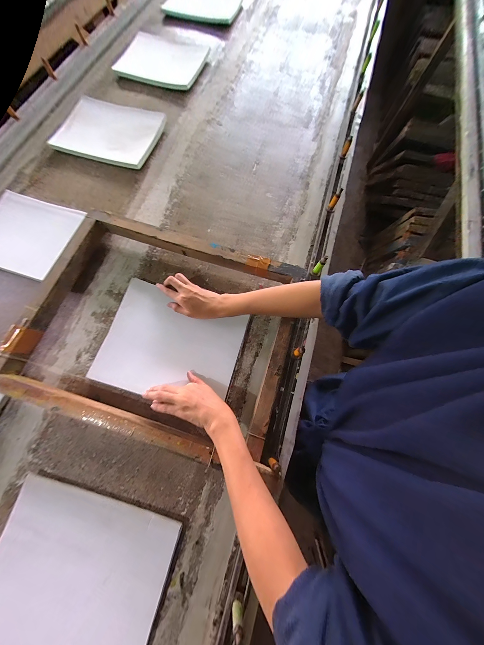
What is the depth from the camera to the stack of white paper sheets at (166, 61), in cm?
69.7
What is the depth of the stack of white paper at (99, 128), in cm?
59.8
